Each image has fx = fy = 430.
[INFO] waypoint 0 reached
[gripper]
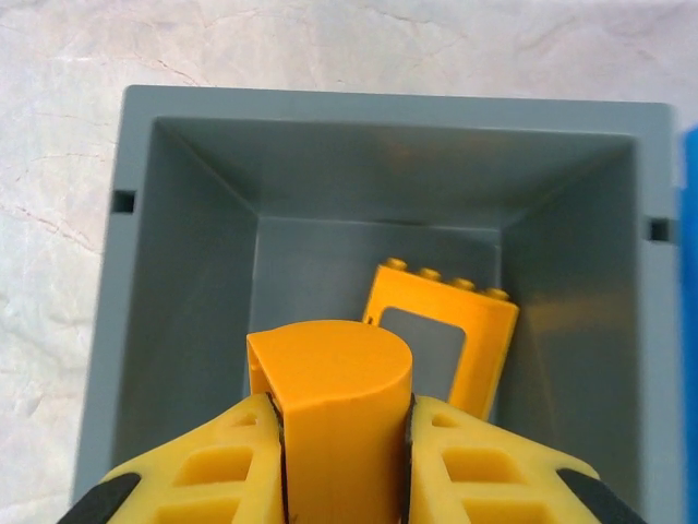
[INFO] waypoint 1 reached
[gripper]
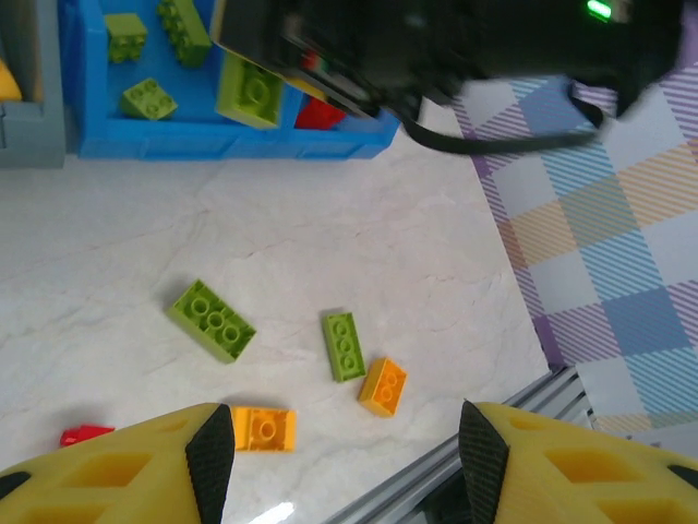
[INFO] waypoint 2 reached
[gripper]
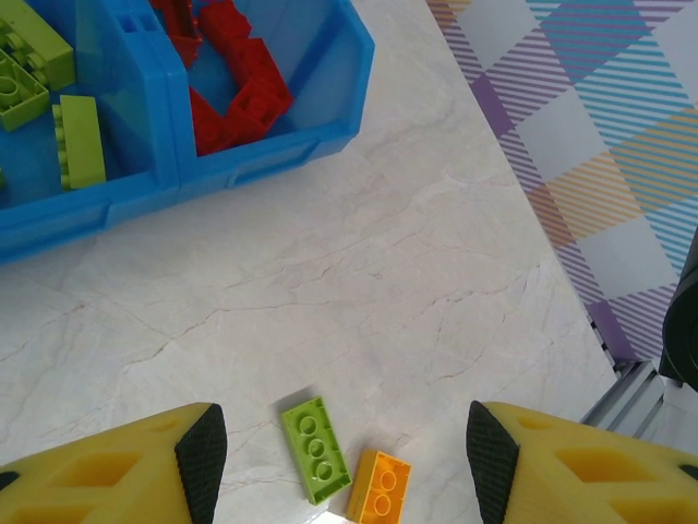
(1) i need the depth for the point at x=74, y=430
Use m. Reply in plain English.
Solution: Seen from the camera, the point at x=74, y=430 lies at a depth of 0.242 metres.
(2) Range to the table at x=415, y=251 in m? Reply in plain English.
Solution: The table at x=415, y=251 is at a depth of 0.408 metres.
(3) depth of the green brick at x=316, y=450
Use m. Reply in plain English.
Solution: Measured from the camera, the green brick at x=316, y=450 is 0.297 metres away.
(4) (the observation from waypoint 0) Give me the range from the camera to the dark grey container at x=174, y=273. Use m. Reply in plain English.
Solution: Along the camera's viewing axis, the dark grey container at x=174, y=273 is 0.140 metres out.
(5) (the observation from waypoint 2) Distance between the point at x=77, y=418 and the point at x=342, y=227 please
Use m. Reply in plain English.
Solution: As the crow flies, the point at x=77, y=418 to the point at x=342, y=227 is 0.235 metres.
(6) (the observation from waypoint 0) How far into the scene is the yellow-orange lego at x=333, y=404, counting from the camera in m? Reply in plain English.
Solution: Along the camera's viewing axis, the yellow-orange lego at x=333, y=404 is 0.069 metres out.
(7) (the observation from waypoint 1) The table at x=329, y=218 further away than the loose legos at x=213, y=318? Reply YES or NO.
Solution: YES
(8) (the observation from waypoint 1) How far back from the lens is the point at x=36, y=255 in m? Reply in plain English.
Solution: The picture puts the point at x=36, y=255 at a depth of 0.287 metres.
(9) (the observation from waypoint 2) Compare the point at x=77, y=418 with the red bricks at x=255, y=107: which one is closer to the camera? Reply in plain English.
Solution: Between the point at x=77, y=418 and the red bricks at x=255, y=107, the one closer to the camera is the point at x=77, y=418.
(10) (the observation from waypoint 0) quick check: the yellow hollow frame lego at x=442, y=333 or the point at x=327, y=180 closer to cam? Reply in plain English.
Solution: Between the yellow hollow frame lego at x=442, y=333 and the point at x=327, y=180, the lens is nearest to the point at x=327, y=180.
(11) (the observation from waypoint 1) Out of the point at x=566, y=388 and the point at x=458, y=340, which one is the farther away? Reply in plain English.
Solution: Ranking the point at x=566, y=388 and the point at x=458, y=340 by depth, the farther comes out as the point at x=566, y=388.
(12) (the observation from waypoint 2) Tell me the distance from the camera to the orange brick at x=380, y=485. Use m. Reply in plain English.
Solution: The orange brick at x=380, y=485 is at a depth of 0.297 metres.
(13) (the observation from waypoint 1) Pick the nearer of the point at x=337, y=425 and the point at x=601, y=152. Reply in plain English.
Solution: In the comparison between the point at x=337, y=425 and the point at x=601, y=152, the closer to the camera is the point at x=337, y=425.
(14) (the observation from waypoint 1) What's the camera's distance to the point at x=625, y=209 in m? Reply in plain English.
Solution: The picture puts the point at x=625, y=209 at a depth of 0.617 metres.
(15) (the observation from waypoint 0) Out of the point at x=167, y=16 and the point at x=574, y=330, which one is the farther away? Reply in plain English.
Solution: Of the point at x=167, y=16 and the point at x=574, y=330, the more distant from the viewpoint is the point at x=167, y=16.
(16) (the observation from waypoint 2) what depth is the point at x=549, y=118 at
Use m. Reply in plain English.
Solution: The picture puts the point at x=549, y=118 at a depth of 0.546 metres.
